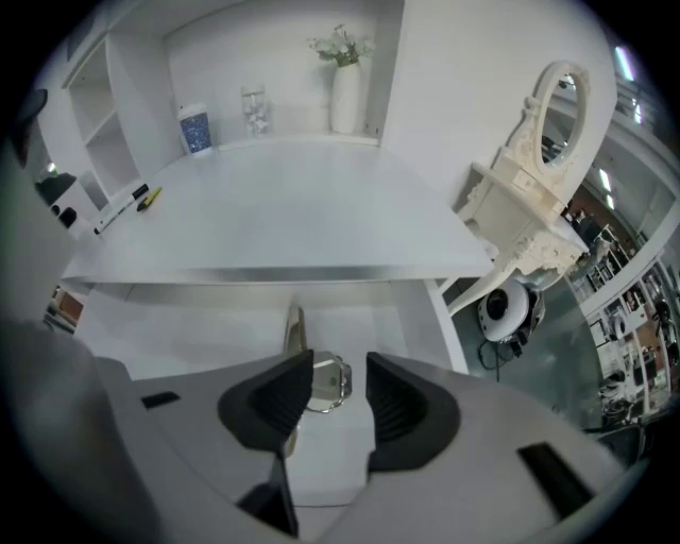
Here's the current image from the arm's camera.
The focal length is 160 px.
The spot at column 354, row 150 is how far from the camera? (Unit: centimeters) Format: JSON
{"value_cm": 27}
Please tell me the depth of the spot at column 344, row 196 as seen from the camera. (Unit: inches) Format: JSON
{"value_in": 6}
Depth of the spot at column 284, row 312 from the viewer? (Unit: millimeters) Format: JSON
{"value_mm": 202}
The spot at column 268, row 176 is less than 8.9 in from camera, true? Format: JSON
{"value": true}
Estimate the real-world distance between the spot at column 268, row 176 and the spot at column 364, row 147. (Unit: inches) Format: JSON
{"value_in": 10}
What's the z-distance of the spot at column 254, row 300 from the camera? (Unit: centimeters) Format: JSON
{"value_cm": 21}
